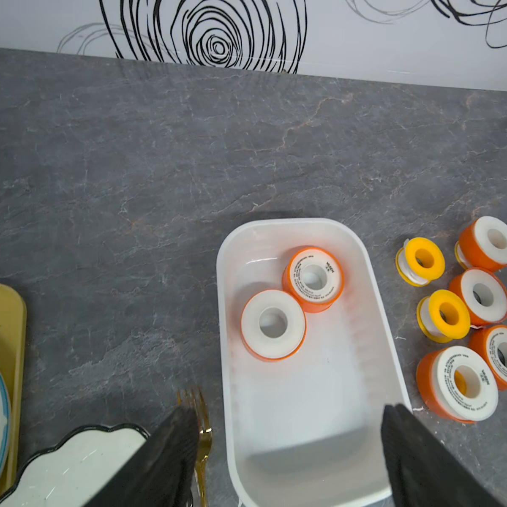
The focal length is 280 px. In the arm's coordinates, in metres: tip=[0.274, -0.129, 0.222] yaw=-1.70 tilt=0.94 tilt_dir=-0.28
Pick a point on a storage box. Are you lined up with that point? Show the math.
Storage box: pixel (223, 350)
Spot straight below the gripper: (246, 410)
Error right in the image ≈ -0.026 m
Error up in the image ≈ 0.043 m
Image right, in the arm's axes = (cos(yaw), sin(yaw)) = (cos(-1.70), sin(-1.70)) = (-0.129, -0.992)
Image up, in the arm's axes = (-sin(yaw), cos(yaw)) = (0.992, -0.129)
Move = error right × image right + error up × image up = -0.026 × (-0.129, -0.992) + 0.043 × (0.992, -0.129) = (0.046, 0.020) m
New position = tip + move = (0.274, -0.129) + (0.046, 0.020) = (0.320, -0.109) m
Length of the move = √(0.046² + 0.020²) = 0.050 m
Lined up (within 0.02 m)? 0.050 ≥ 0.02, so no
